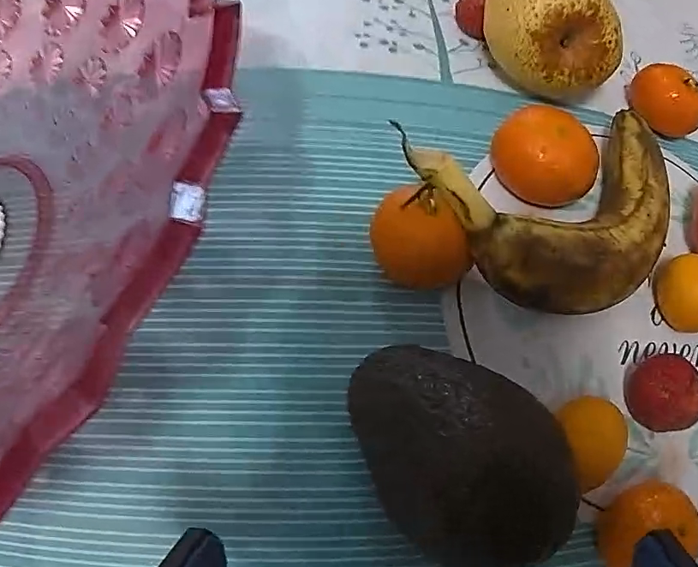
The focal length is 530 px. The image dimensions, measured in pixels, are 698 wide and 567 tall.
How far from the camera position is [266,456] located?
170 mm

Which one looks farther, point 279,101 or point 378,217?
point 279,101

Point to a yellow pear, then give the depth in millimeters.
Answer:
[551,29], 203 millimeters

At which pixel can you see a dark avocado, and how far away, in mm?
(466, 456), 129 mm

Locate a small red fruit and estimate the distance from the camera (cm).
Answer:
(665, 393), 16.8 cm

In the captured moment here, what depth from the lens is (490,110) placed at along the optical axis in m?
0.243

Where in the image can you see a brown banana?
(581,238)

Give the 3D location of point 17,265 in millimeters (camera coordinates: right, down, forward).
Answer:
(-138, -15, 188)

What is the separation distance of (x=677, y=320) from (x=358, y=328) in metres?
0.136

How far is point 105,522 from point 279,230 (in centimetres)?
12.5

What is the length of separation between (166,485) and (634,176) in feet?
0.728

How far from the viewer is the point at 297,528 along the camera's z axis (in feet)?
0.527

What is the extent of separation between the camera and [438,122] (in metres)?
0.236

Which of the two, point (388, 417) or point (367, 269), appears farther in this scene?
point (367, 269)

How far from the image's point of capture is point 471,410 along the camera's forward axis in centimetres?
13.7

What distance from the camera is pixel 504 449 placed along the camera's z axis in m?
0.130

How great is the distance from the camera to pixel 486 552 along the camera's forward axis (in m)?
0.124

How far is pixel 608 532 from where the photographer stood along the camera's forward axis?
151 mm

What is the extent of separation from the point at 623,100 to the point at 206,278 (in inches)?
9.53

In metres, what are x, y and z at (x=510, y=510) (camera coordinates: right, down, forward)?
(0.042, 0.059, 0.123)

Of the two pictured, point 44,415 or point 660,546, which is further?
point 44,415
